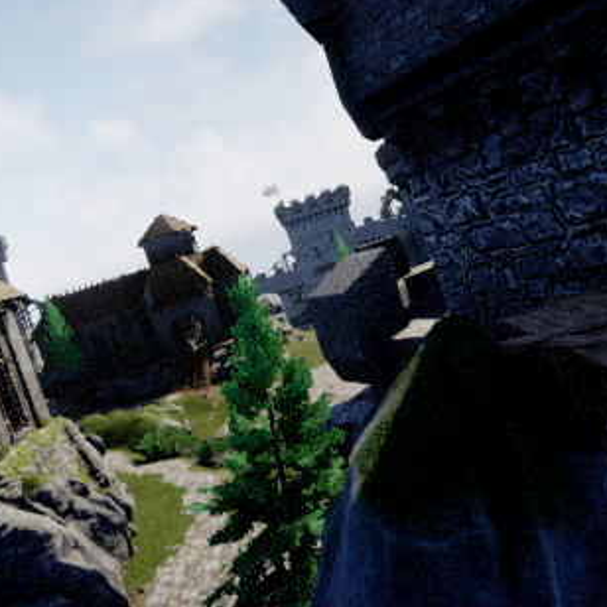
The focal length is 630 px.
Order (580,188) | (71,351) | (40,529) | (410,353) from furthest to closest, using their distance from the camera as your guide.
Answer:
1. (71,351)
2. (40,529)
3. (410,353)
4. (580,188)

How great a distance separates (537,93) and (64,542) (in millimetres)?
18934

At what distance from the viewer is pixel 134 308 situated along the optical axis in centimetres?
6478

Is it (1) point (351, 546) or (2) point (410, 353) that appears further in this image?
(2) point (410, 353)

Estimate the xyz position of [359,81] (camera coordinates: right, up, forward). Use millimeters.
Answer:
(855, 3316, 9103)

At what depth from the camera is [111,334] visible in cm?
6488

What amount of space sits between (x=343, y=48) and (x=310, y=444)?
12.0 m

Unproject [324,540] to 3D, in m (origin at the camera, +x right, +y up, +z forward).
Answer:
(0.43, -4.39, 12.14)

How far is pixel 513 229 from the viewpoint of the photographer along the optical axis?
27.1 ft

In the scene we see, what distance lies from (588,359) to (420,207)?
16.8 feet

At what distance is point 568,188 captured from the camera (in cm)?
735

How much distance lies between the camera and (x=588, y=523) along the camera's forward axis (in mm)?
5999

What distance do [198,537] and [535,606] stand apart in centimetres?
2098

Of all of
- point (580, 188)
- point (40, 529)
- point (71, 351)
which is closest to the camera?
point (580, 188)

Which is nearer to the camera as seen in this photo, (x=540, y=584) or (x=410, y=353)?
(x=540, y=584)

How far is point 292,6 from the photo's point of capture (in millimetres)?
9007

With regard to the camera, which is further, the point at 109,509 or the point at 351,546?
the point at 109,509

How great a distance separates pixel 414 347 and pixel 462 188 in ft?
9.75

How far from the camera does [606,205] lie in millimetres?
7029

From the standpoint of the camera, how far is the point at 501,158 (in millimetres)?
8030

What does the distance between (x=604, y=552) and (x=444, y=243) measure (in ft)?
15.8

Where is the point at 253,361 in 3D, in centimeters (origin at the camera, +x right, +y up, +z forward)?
(-132, -152, 1761)

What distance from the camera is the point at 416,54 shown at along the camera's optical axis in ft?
26.2
